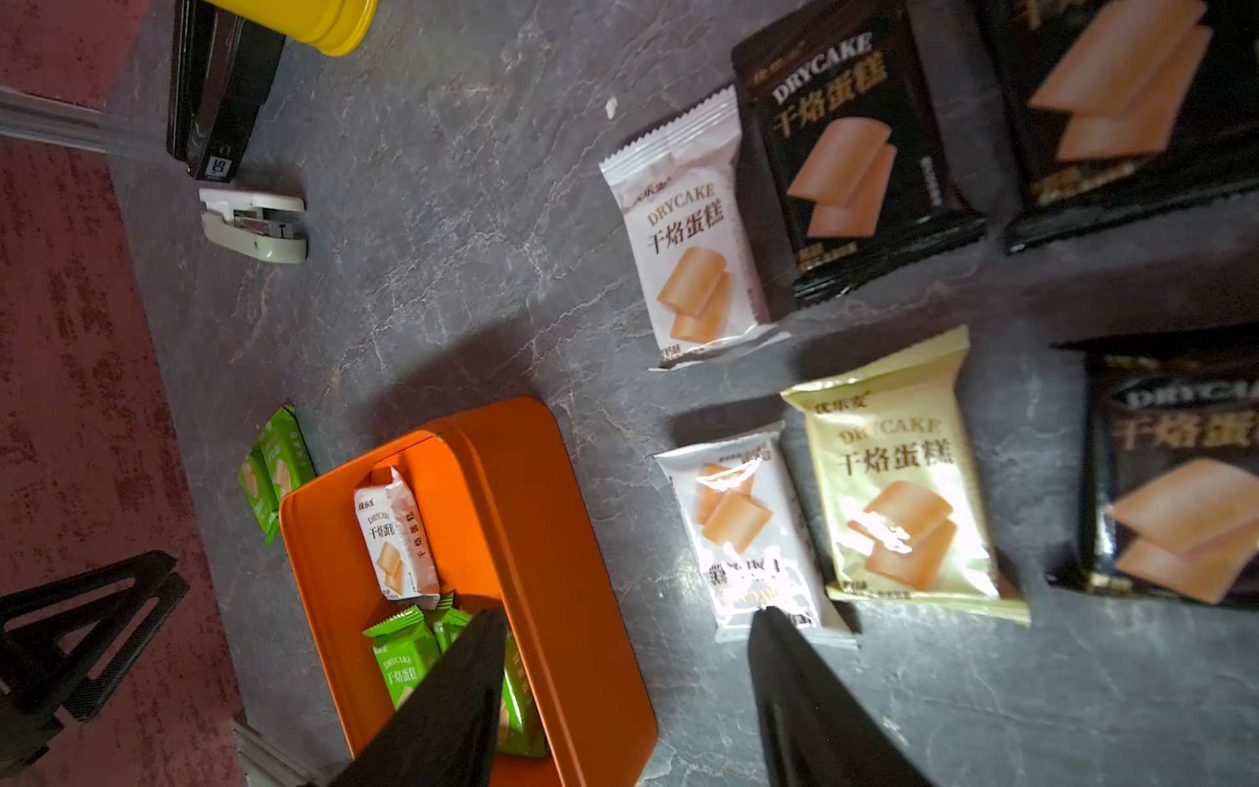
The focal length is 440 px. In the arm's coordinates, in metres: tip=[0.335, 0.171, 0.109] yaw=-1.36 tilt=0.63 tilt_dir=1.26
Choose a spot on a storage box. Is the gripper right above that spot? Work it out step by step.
Storage box: pixel (487, 471)
Where the gripper would land: (745, 498)
Error right in the image ~ -0.096 m
Error up in the image ~ 0.003 m
Image right, in the arm's axes = (cos(yaw), sin(yaw)) = (cos(-1.36), sin(-1.36)) = (0.209, -0.978)
Image up, in the arm's axes = (-sin(yaw), cos(yaw)) = (0.978, 0.209)
Move = error right * image right + error up * image up = -0.096 * (0.209, -0.978) + 0.003 * (0.978, 0.209) = (-0.017, 0.095) m
Goal = tip + move = (0.335, 0.171) + (-0.017, 0.095) = (0.318, 0.266) m
Length of the move = sqrt((-0.017)**2 + 0.095**2) = 0.097 m
Lined up (within 0.02 m)? 0.097 >= 0.02, so no
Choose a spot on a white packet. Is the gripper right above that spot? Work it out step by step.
White packet: pixel (728, 477)
Where the gripper would land: (745, 498)
Error right in the image ~ -0.007 m
Error up in the image ~ 0.007 m
Image right, in the arm's axes = (cos(yaw), sin(yaw)) = (cos(-1.36), sin(-1.36)) = (0.209, -0.978)
Image up, in the arm's axes = (-sin(yaw), cos(yaw)) = (0.978, 0.209)
Move = error right * image right + error up * image up = -0.007 * (0.209, -0.978) + 0.007 * (0.978, 0.209) = (0.005, 0.008) m
Goal = tip + move = (0.335, 0.171) + (0.005, 0.008) = (0.340, 0.179) m
Length of the move = sqrt(0.005**2 + 0.008**2) = 0.009 m
Lined up (within 0.02 m)? 0.009 < 0.02, so yes
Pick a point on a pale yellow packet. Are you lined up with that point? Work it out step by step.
Pale yellow packet: pixel (889, 444)
Where the gripper would land: (745, 498)
Error right in the image ~ 0.044 m
Error up in the image ~ 0.027 m
Image right, in the arm's axes = (cos(yaw), sin(yaw)) = (cos(-1.36), sin(-1.36)) = (0.209, -0.978)
Image up, in the arm's axes = (-sin(yaw), cos(yaw)) = (0.978, 0.209)
Move = error right * image right + error up * image up = 0.044 * (0.209, -0.978) + 0.027 * (0.978, 0.209) = (0.036, -0.037) m
Goal = tip + move = (0.335, 0.171) + (0.036, -0.037) = (0.371, 0.134) m
Length of the move = sqrt(0.036**2 + (-0.037)**2) = 0.052 m
Lined up (within 0.02 m)? 0.052 >= 0.02, so no
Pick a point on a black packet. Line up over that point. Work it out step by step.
Black packet: pixel (833, 63)
Where the gripper would land: (745, 498)
Error right in the image ~ 0.020 m
Error up in the image ~ 0.133 m
Image right, in the arm's axes = (cos(yaw), sin(yaw)) = (cos(-1.36), sin(-1.36)) = (0.209, -0.978)
Image up, in the arm's axes = (-sin(yaw), cos(yaw)) = (0.978, 0.209)
Move = error right * image right + error up * image up = 0.020 * (0.209, -0.978) + 0.133 * (0.978, 0.209) = (0.134, 0.008) m
Goal = tip + move = (0.335, 0.171) + (0.134, 0.008) = (0.469, 0.179) m
Length of the move = sqrt(0.134**2 + 0.008**2) = 0.134 m
Lined up before the move (within 0.02 m)? 0.134 >= 0.02, so no
